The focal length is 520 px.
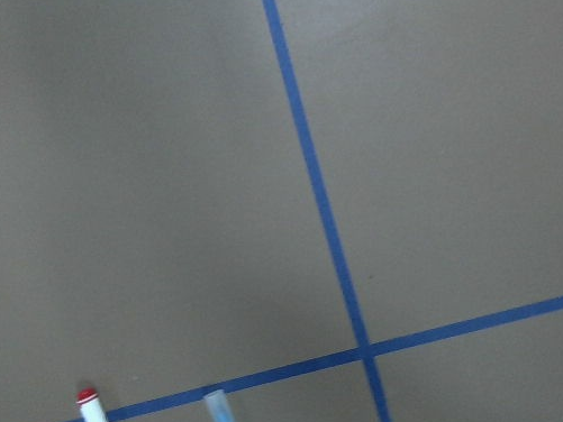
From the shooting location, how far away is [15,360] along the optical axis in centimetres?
42.6

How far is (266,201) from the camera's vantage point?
417 mm

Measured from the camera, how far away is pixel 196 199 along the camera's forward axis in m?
0.420

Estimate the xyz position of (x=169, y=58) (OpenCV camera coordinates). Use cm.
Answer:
(-9.1, -12.4, 42.3)

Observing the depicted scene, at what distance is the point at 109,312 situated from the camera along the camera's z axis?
42.2 centimetres

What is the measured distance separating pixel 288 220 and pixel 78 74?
0.690 ft

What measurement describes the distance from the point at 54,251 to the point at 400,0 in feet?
1.134

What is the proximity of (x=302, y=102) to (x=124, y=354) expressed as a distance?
250mm

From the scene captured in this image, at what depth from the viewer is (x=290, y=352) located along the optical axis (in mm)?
413

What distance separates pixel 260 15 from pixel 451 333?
29.6 cm

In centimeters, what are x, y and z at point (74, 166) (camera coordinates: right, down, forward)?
(-17.0, -3.6, 42.6)

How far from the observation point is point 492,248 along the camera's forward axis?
1.331ft

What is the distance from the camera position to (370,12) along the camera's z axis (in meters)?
0.415

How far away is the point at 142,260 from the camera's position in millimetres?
421

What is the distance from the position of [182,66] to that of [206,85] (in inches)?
0.98

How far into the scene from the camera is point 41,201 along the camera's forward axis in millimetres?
427

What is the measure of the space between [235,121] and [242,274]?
0.123 metres

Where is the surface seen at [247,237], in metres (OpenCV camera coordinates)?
(-0.027, 0.021, 0.417)
